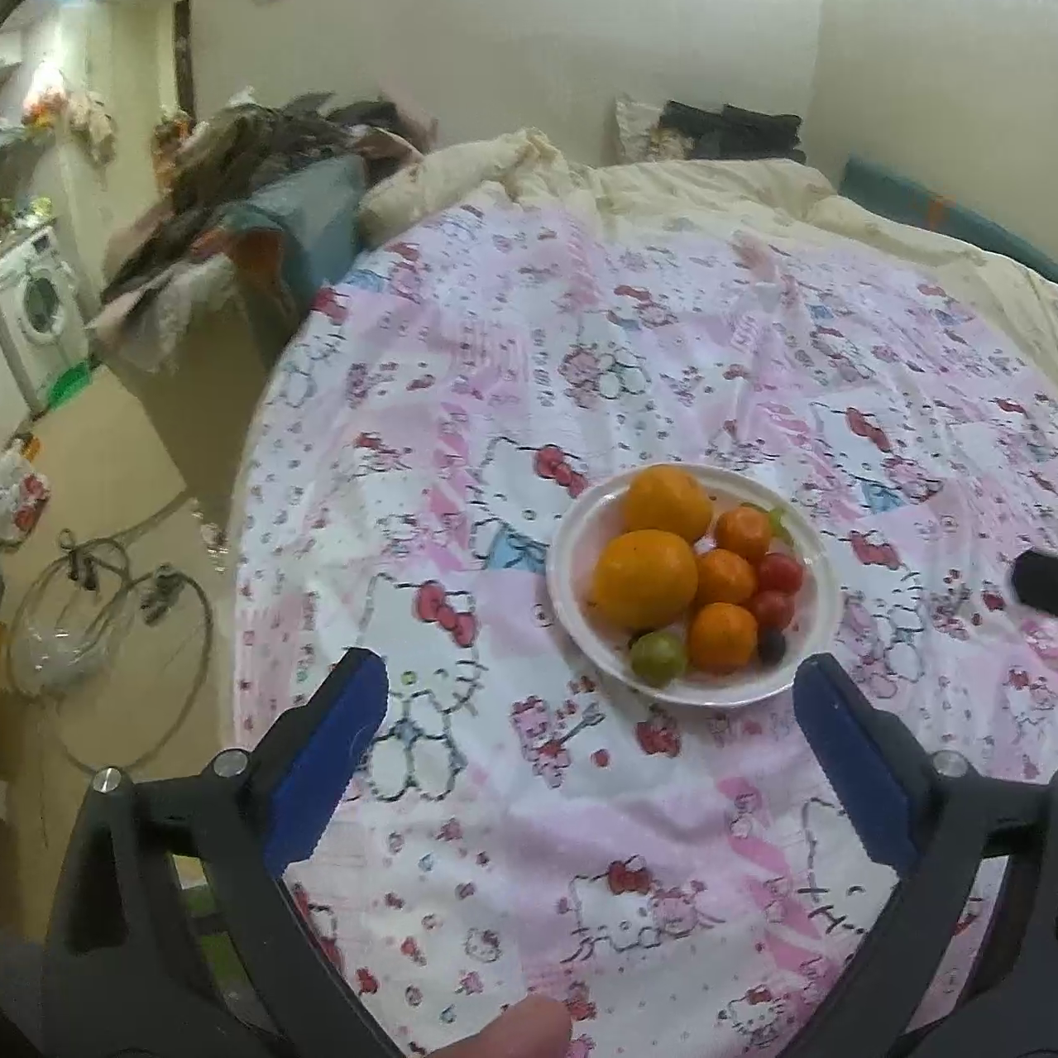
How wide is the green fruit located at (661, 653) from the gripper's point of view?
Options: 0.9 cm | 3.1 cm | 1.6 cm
3.1 cm
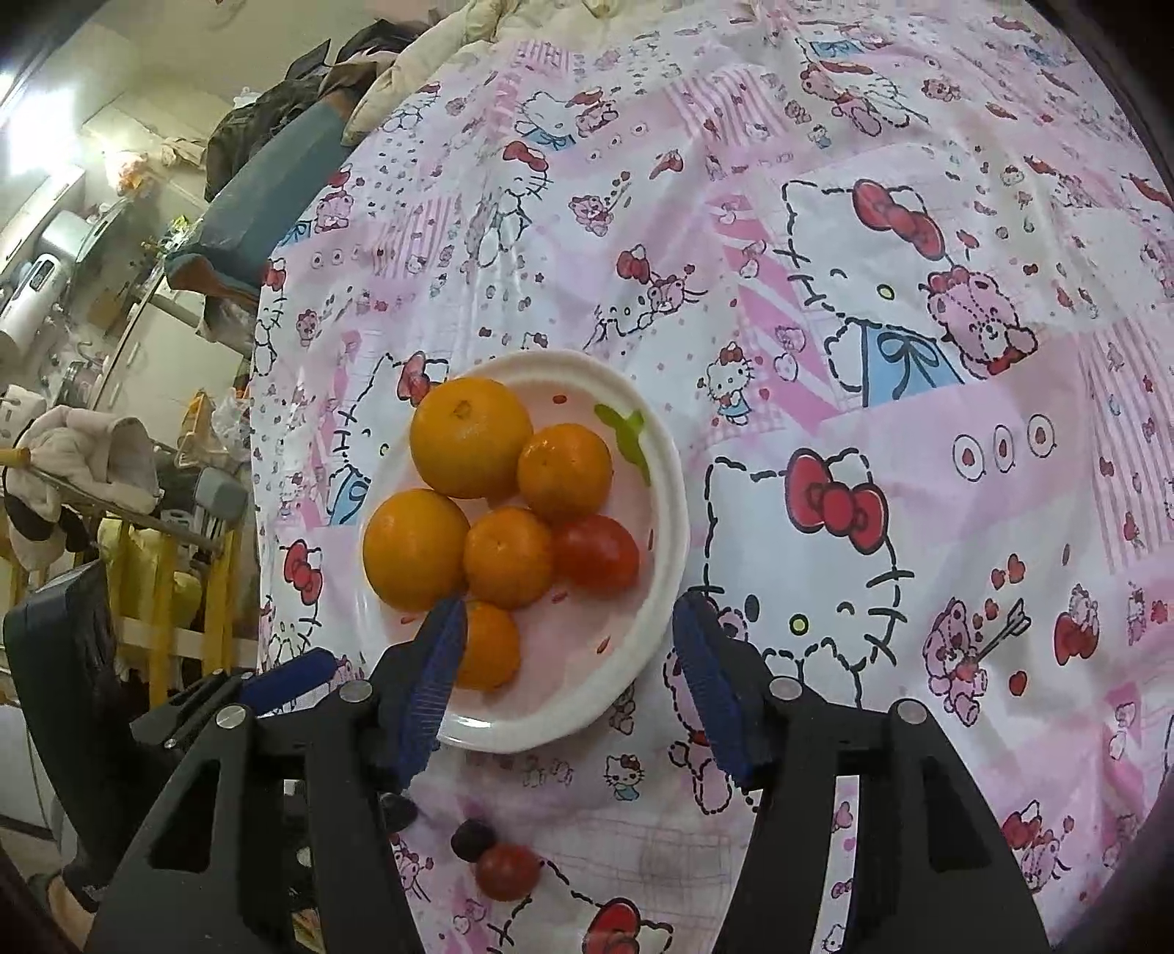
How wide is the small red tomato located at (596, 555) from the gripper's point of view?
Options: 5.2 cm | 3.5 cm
3.5 cm
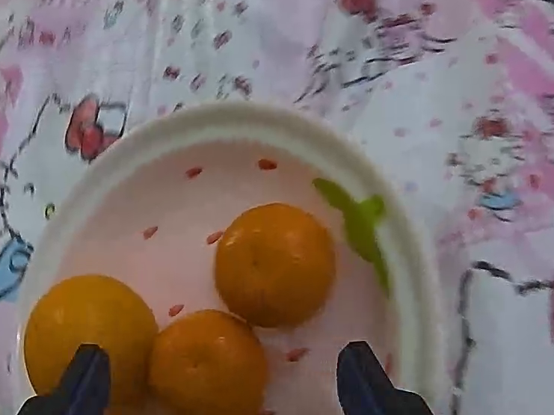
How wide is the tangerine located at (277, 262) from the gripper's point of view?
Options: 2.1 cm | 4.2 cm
4.2 cm
